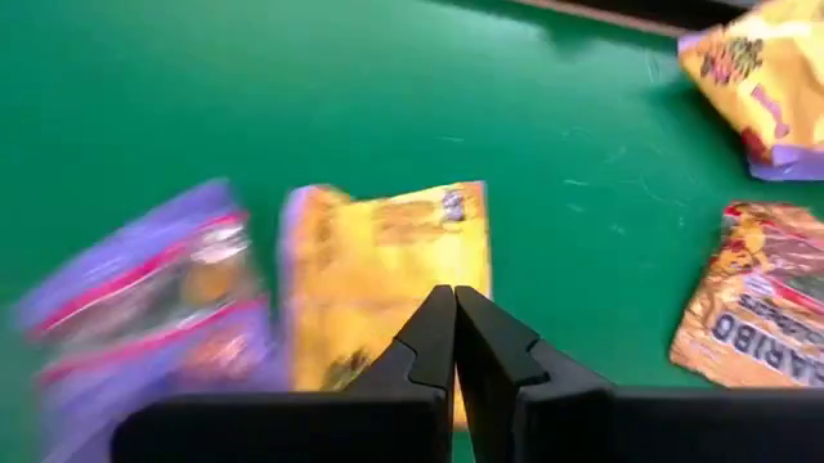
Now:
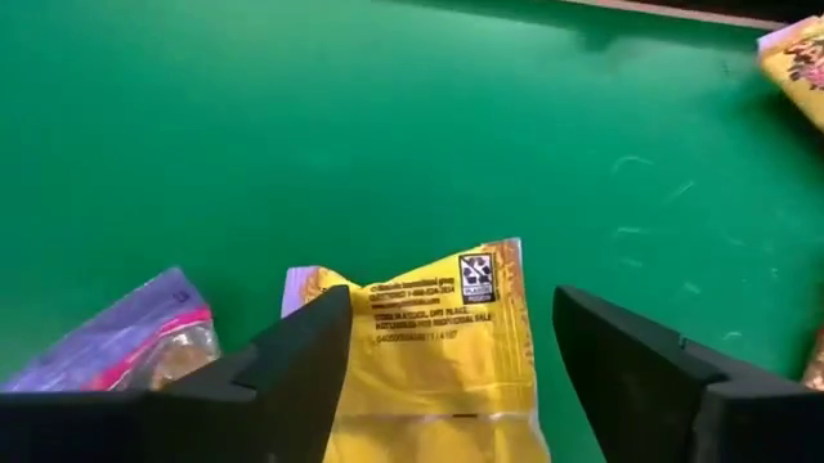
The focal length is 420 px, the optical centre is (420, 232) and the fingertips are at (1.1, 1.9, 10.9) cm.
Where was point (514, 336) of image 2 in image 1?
[476, 247]
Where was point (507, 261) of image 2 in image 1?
[475, 195]
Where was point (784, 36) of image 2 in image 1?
[696, 41]
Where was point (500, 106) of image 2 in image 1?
[479, 83]
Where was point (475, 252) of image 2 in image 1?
[451, 187]
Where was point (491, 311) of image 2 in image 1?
[460, 227]
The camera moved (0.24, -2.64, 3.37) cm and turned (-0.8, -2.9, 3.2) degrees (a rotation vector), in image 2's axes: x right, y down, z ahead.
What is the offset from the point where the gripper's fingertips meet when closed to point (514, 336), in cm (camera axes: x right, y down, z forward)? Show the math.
In image 1: (476, 247)
Lens distortion: small
With the camera's turn undone = (476, 247) rotated by (0.8, 2.9, -3.2) degrees = (498, 237)
Parallax in y = 237 - 336 = -99 px
Pixels from centre = 237 - 232 = 5 px
Depth = (focal length × move down - pixels from centre × move ahead) / parallax = (420 × (-2.64) - 5 × 3.37) / (-99) = (-1108.8 - 16.85) / (-99) = -1125.65 / (-99) = 11.4 cm
Right of the camera = (x - centre x) × depth / focal length = (514 - 420) × 11.4 / 420 = 2.6 cm
Down from the camera = (y - centre y) × depth / focal length = (336 - 232) × 11.4 / 420 = 2.8 cm
From the fingertips = (right, down, depth) - fingertips = (2.6, 2.8, 11.4) - (1.1, 1.9, 10.9) = (1.5, 0.9, 0.5) cm
Between the fingers? maybe
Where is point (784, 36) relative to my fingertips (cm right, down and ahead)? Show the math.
In image 1: (696, 41)
Lens distortion: small
With the camera's turn undone = (696, 41) rotated by (0.8, 2.9, -3.2) degrees = (718, 11)
Parallax in x = 718 - 784 = -66 px
Pixels from centre = 718 - 420 = 298 px
Depth = (focal length × move right - pixels from centre × move ahead) / parallax = (420 × 0.24 - 298 × 3.37) / (-66) = (100.8 - 1004.26) / (-66) = -903.46 / (-66) = 13.7 cm
Right of the camera ≈ 12.1 cm
Down from the camera ≈ -6.4 cm
From the fingertips = (right, down, depth) - fingertips = (12.1, -6.4, 13.7) - (1.1, 1.9, 10.9) = (11.0, -8.3, 2.8) cm
Between the fingers? no
